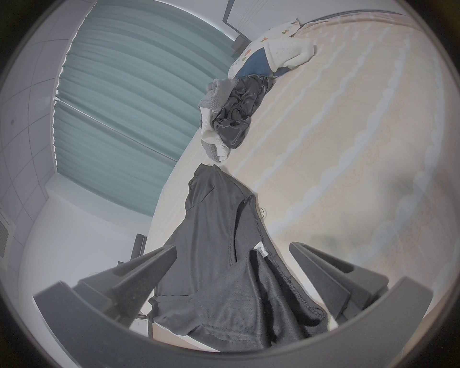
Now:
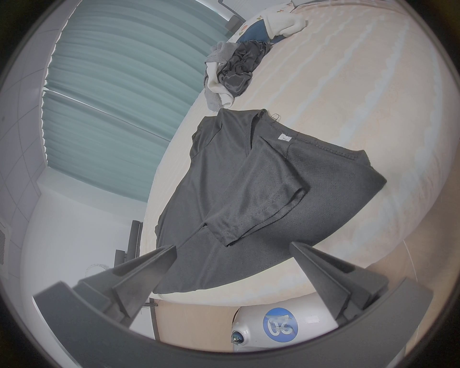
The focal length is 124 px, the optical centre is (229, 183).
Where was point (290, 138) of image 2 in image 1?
[267, 254]
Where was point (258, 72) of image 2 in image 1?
[256, 119]
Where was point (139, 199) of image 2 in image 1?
[145, 214]
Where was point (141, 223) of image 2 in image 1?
[145, 237]
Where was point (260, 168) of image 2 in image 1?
[234, 278]
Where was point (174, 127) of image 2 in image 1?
[180, 149]
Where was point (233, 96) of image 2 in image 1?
[229, 148]
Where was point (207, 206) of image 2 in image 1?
[194, 275]
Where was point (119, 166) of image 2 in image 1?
[126, 181]
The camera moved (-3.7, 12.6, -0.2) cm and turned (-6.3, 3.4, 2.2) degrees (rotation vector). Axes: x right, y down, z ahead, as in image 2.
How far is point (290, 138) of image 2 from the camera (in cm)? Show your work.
In image 1: (267, 254)
Lens distortion: too large to triangulate
Estimated depth: about 14.6 cm
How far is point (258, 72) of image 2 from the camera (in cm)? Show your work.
In image 1: (256, 119)
Lens distortion: too large to triangulate
Estimated depth: about 28.2 cm
